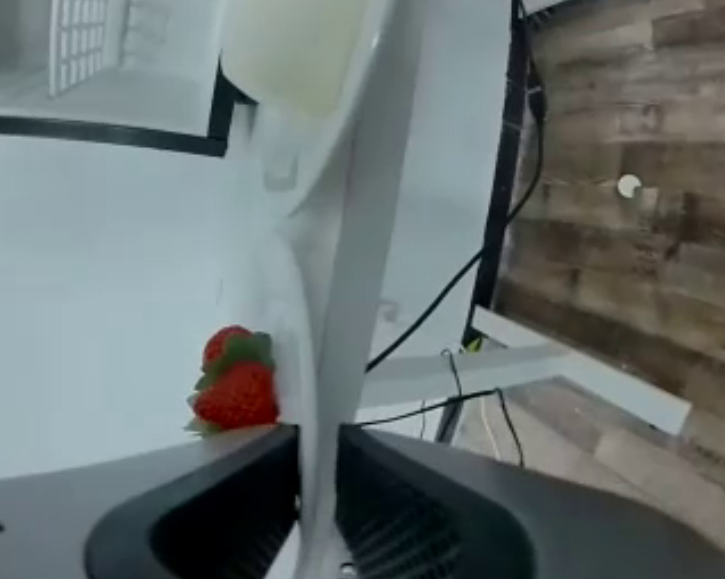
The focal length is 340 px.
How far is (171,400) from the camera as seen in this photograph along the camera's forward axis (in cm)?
71.1

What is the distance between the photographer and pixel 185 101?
0.334 meters

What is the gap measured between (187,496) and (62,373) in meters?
0.828

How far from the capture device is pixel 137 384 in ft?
2.182

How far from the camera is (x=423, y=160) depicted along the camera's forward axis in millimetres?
798

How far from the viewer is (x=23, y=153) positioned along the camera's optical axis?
1.416ft

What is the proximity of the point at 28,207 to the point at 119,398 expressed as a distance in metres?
0.457

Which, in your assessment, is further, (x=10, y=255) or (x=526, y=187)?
(x=526, y=187)

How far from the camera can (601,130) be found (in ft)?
2.236

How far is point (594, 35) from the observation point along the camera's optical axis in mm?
647

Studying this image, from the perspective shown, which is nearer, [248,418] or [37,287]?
[248,418]

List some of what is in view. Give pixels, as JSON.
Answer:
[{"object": "strawberry", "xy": [237, 380]}]

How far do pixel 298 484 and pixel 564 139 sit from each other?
0.962 metres

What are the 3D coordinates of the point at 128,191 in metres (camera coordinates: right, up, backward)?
(-0.439, 0.180, -0.541)

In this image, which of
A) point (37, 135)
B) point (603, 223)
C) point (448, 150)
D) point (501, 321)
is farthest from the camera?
point (501, 321)

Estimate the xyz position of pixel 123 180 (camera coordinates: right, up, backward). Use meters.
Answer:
(-0.444, 0.200, -0.531)

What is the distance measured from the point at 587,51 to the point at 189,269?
1076 millimetres

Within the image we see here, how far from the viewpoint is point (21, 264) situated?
0.491 metres
